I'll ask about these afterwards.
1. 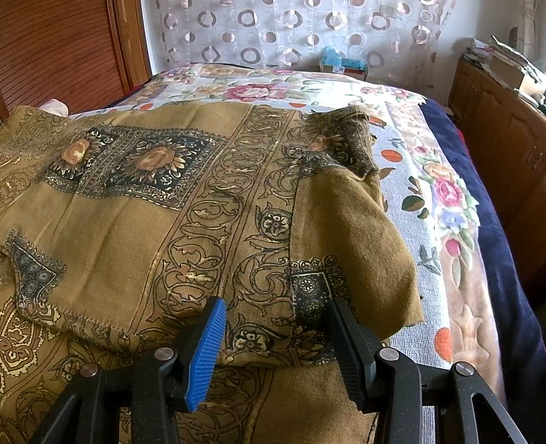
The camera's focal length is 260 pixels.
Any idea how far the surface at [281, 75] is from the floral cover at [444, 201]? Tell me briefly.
Somewhere around 95.4 cm.

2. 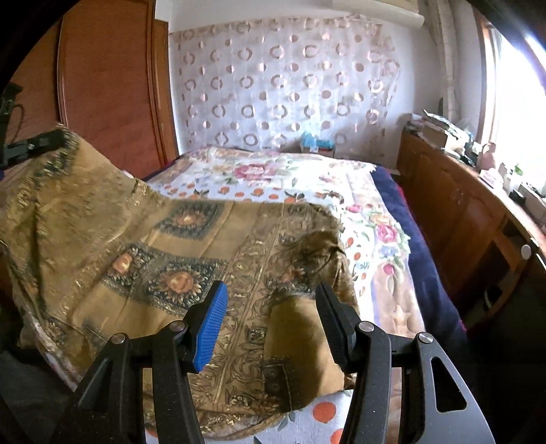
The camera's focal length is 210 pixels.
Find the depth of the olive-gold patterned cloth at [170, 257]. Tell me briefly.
The depth is 27.0 cm.

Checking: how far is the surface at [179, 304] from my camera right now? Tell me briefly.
Around 21.0 cm.

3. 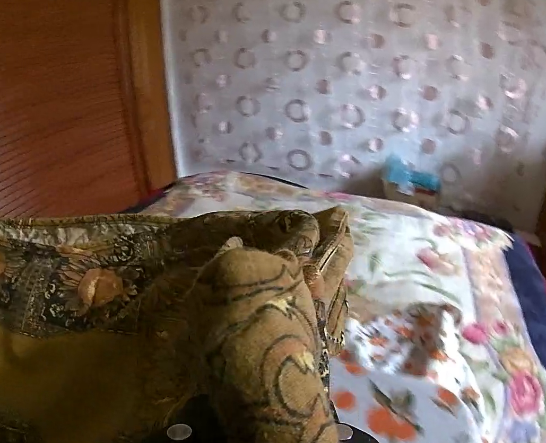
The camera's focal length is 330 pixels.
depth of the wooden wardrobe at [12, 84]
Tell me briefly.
I'd say 69.7 cm.

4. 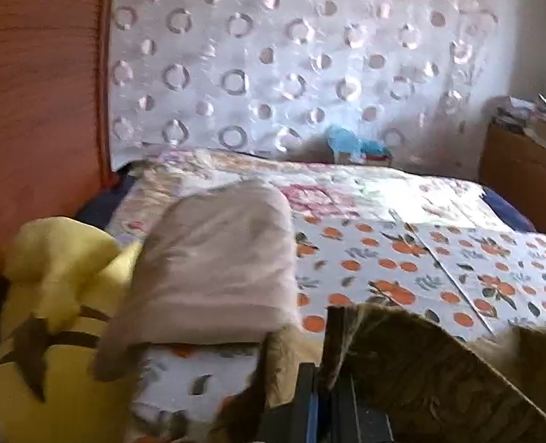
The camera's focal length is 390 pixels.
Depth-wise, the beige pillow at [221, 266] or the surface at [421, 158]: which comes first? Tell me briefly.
The beige pillow at [221, 266].

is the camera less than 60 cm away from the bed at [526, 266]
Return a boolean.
true

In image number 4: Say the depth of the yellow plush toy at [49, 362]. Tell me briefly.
About 32.6 cm.

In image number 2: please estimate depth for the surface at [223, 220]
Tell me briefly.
Maybe 33.7 cm.

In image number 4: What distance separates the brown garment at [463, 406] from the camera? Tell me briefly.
Estimated at 10.4 cm.

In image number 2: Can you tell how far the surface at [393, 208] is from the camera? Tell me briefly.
It's about 90.2 cm away.

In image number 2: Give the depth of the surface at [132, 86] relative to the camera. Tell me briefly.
Its depth is about 83.9 cm.

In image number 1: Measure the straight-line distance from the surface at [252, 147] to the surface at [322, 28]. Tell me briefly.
About 182.9 cm, straight-line.

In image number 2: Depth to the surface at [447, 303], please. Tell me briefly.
Roughly 46.5 cm.

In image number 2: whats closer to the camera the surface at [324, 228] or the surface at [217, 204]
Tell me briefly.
That would be the surface at [324, 228].

